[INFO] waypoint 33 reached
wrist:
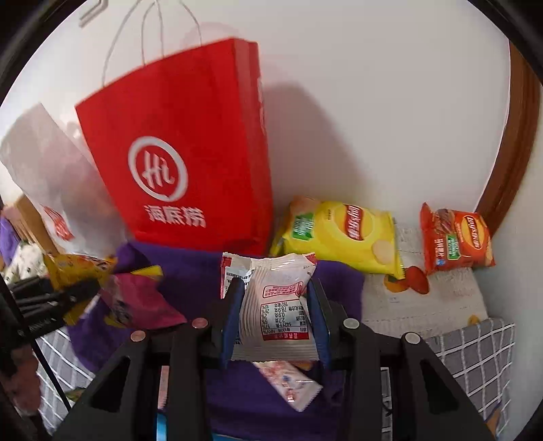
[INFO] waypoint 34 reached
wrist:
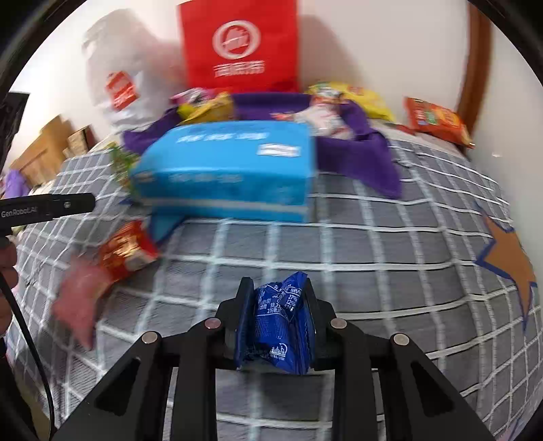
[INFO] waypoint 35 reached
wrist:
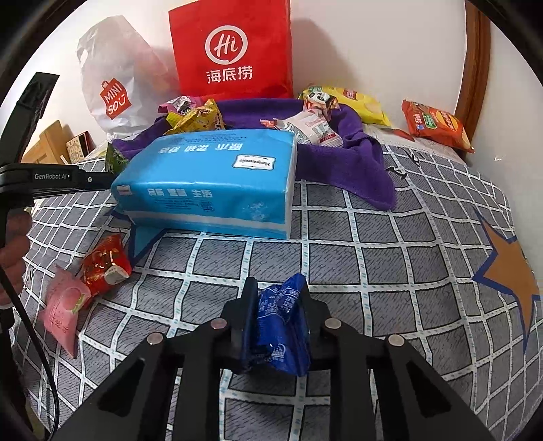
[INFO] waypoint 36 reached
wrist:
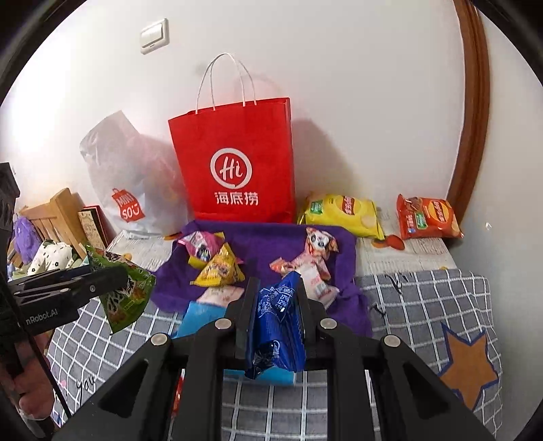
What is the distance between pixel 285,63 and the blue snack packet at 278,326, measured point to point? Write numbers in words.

forty-seven centimetres

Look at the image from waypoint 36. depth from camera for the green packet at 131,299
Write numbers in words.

fourteen centimetres

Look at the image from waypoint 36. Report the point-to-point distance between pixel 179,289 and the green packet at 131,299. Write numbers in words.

twenty-one centimetres

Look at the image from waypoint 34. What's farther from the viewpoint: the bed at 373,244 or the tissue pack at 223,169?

the bed

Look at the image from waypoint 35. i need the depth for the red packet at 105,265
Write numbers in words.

thirteen centimetres

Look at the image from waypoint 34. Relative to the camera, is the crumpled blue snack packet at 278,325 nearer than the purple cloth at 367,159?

yes

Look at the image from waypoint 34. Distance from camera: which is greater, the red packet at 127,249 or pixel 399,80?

pixel 399,80

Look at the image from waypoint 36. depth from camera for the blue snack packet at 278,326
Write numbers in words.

eight centimetres

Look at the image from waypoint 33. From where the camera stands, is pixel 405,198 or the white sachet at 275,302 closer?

the white sachet at 275,302

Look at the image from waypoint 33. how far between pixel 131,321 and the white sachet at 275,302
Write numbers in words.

nineteen centimetres

